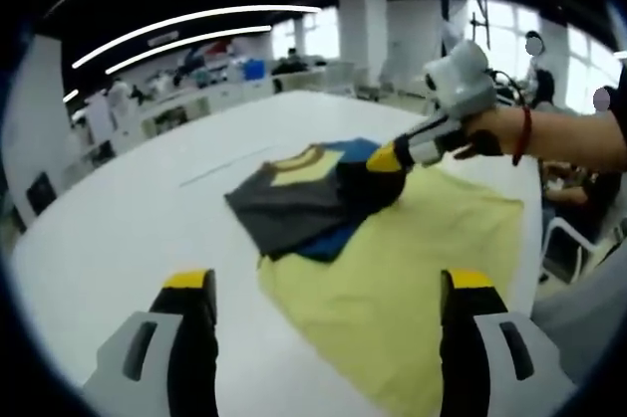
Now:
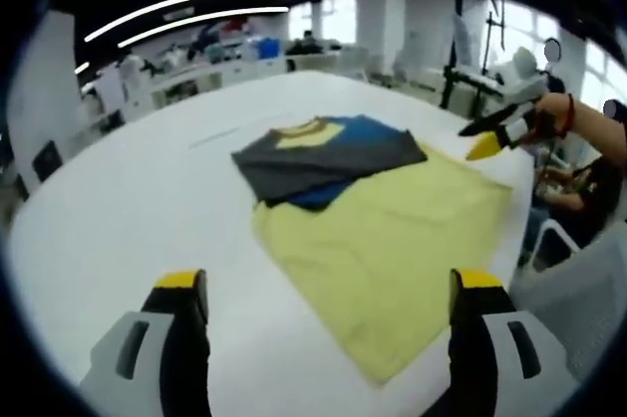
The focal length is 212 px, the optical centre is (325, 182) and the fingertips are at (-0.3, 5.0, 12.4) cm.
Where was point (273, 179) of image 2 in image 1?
[273, 227]
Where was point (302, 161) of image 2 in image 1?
[301, 201]
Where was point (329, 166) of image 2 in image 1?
[331, 205]
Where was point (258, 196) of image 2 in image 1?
[261, 249]
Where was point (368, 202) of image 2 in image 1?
[380, 243]
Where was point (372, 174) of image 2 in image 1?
[380, 209]
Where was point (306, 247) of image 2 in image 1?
[321, 305]
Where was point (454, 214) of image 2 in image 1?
[467, 241]
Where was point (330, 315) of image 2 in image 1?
[356, 376]
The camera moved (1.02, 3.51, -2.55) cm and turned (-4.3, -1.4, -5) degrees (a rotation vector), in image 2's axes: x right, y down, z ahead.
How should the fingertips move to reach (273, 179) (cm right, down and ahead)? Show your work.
In image 1: (273, 227)
Lens distortion: small
Corrected for the turn = (273, 227) rotated by (4.3, 1.4, 5) degrees = (276, 206)
Shift in y = 206 - 179 = 27 px
Pixels from centre = 206 - 182 = 24 px
Depth = (focal length × move down - pixels from centre × move ahead) / shift = (212 × 3.51 - 24 × (-2.55)) / 27 = (744.12 - (-61.2)) / 27 = 805.32 / 27 = 29.8 cm
Right of the camera = (x - centre x) × depth / focal length = (273 - 325) × 29.8 / 212 = -7.3 cm
Down from the camera = (y - centre y) × depth / focal length = (179 - 182) × 29.8 / 212 = -0.4 cm
From the fingertips = (right, down, depth) - fingertips = (-7.3, -0.4, 29.8) - (-0.3, 5.0, 12.4) = (-7.0, -5.4, 17.4) cm
Between the fingers? no
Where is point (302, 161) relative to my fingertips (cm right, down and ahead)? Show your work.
In image 1: (301, 201)
Lens distortion: small
Corrected for the turn = (301, 201) rotated by (4.3, 1.4, 5) degrees = (305, 183)
Shift in y = 183 - 161 = 22 px
Pixels from centre = 183 - 182 = 1 px
Depth = (focal length × move down - pixels from centre × move ahead) / shift = (212 × 3.51 - 1 × (-2.55)) / 22 = (744.12 - (-2.55)) / 22 = 746.67 / 22 = 33.9 cm
Right of the camera = (x - centre x) × depth / focal length = (302 - 325) × 33.9 / 212 = -3.7 cm
Down from the camera = (y - centre y) × depth / focal length = (161 - 182) × 33.9 / 212 = -3.4 cm
From the fingertips = (right, down, depth) - fingertips = (-3.7, -3.4, 33.9) - (-0.3, 5.0, 12.4) = (-3.4, -8.4, 21.5) cm
Between the fingers? no
